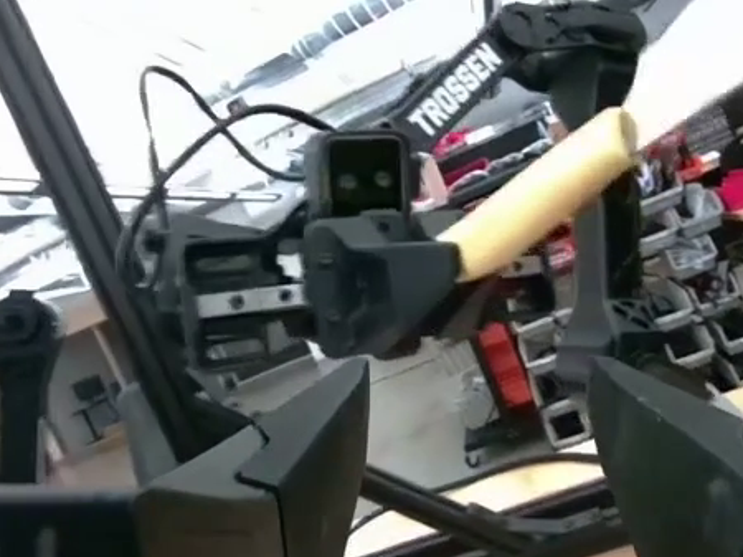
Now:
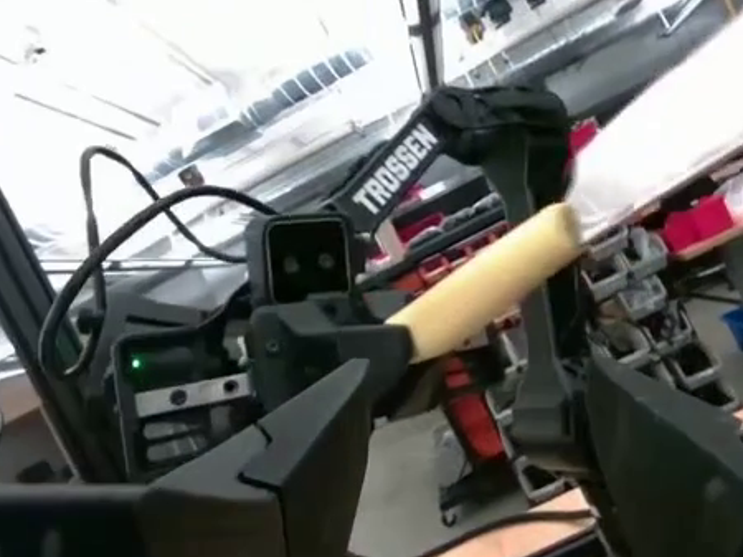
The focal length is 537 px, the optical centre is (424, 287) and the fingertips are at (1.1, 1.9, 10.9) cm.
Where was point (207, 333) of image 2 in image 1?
[263, 247]
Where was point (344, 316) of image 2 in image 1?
[396, 233]
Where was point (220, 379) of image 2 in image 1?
[276, 287]
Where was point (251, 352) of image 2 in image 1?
[306, 264]
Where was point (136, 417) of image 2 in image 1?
[197, 317]
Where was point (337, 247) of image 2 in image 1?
[393, 165]
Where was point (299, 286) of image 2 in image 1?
[354, 204]
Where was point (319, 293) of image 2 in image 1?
[373, 210]
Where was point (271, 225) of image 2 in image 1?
[330, 140]
